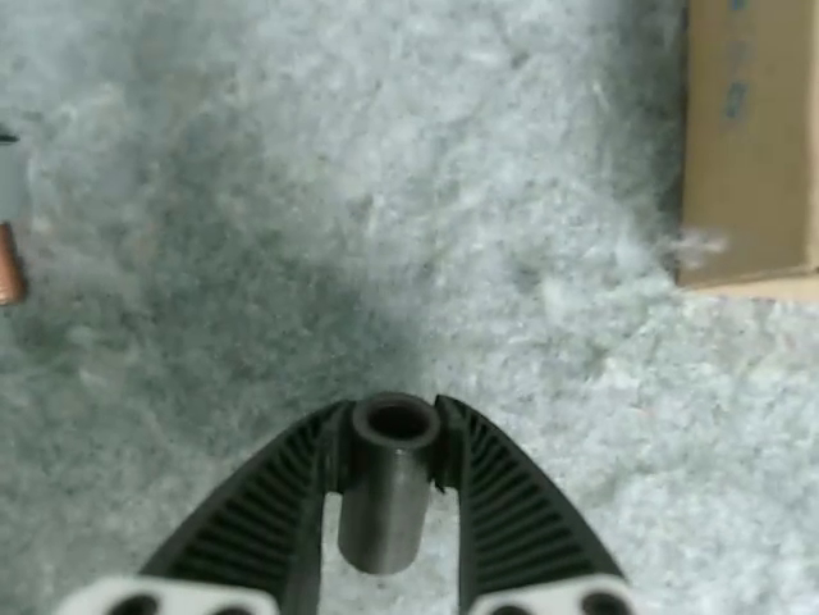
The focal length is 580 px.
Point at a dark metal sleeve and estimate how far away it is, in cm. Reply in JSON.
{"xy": [397, 428], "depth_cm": 12.1}
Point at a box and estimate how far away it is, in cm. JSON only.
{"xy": [751, 140], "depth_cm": 11.2}
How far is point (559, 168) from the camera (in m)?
0.144
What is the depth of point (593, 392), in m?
0.140
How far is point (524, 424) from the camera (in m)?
0.139
